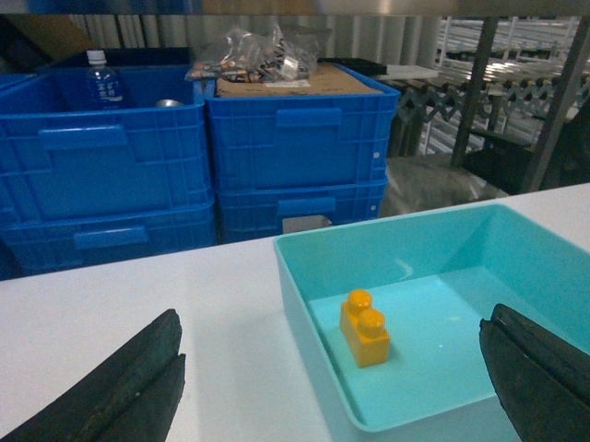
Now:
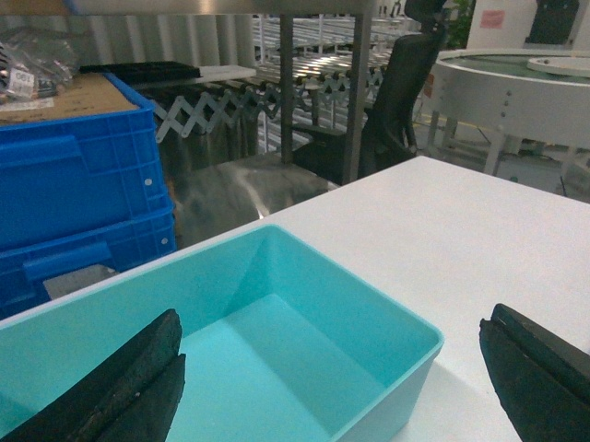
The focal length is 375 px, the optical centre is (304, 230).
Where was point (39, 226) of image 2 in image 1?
[294, 176]
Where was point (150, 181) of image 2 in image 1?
[378, 155]
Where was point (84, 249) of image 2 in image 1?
[318, 199]
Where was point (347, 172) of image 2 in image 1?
[527, 182]
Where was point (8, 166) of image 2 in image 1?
[294, 126]
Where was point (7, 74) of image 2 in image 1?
[282, 59]
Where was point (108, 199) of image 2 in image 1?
[344, 163]
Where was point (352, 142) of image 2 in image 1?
[542, 152]
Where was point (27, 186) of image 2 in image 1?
[297, 143]
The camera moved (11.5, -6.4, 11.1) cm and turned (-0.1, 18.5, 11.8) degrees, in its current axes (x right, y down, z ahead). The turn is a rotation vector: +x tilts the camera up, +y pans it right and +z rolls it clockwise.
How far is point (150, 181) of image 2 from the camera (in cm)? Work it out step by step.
Same point in image 1: (378, 155)
Lens distortion: small
With the camera's turn undone = (378, 155) rotated by (0.1, -18.5, -11.8) degrees = (240, 154)
Shift in x = 240 − 150 = 90 px
Pixels from centre = 240 − 304 = -64 px
Depth = (focal length × move right − pixels from centre × move ahead) ÷ shift = (375 × 11.5 − (-64) × 11.1) ÷ 90 = (4312.5 − (-710.4)) ÷ 90 = 5022.9 ÷ 90 = 55.8 cm
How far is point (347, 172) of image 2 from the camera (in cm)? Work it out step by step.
Same point in image 1: (527, 182)
Lens distortion: small
With the camera's turn undone = (527, 182) rotated by (0.1, -18.5, -11.8) degrees = (374, 159)
Shift in x = 374 − 347 = 27 px
Pixels from centre = 374 − 304 = 70 px
Depth = (focal length × move right − pixels from centre × move ahead) ÷ shift = (375 × 11.5 − 70 × 11.1) ÷ 27 = (4312.5 − 777) ÷ 27 = 3535.5 ÷ 27 = 130.9 cm
